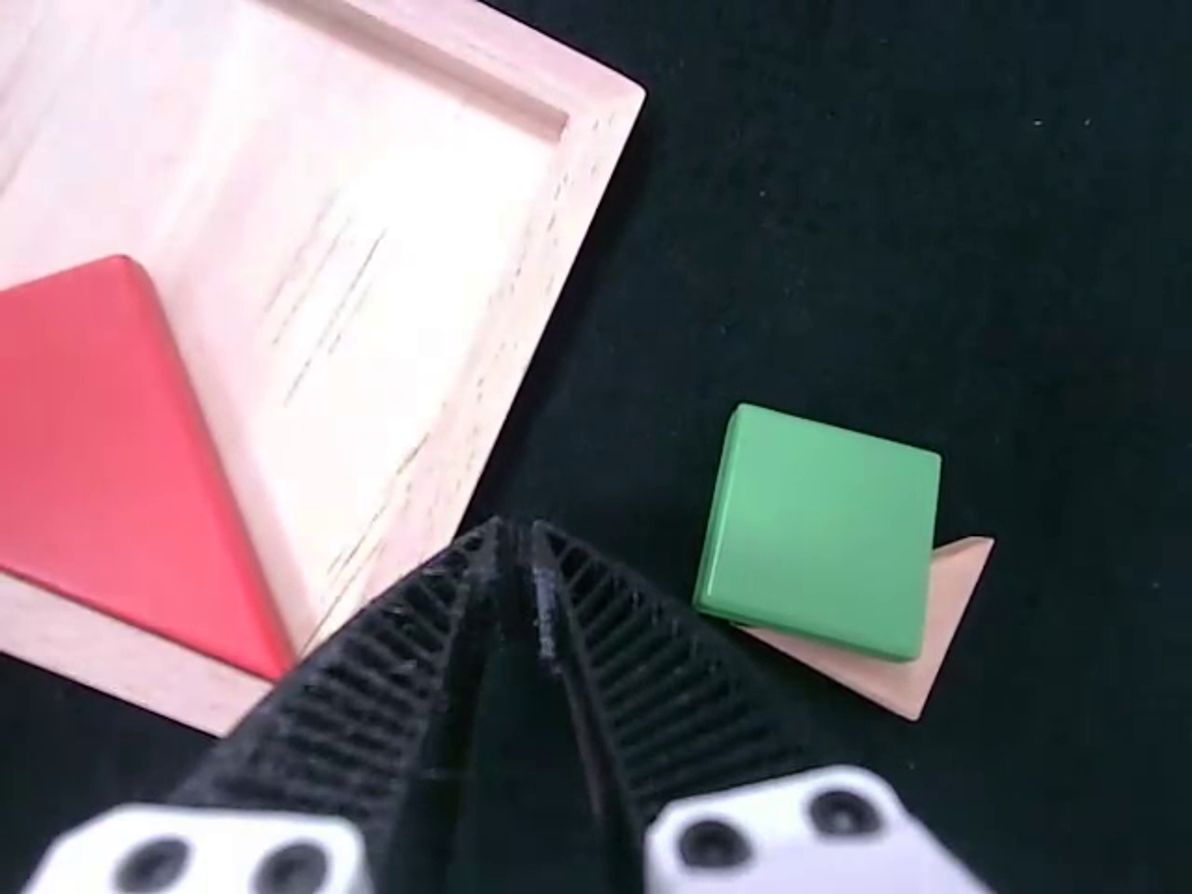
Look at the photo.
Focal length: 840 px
To find the tan triangle in a copy of this photo rotated 180 degrees, should you look on the right or left? Left.
If this photo were printed and then turned round through a half circle, which side would the green square be on, left or right? Left.
If this photo were placed immediately to the right of another photo, would the tan triangle be closer to the join than to this photo's outer edge? No.
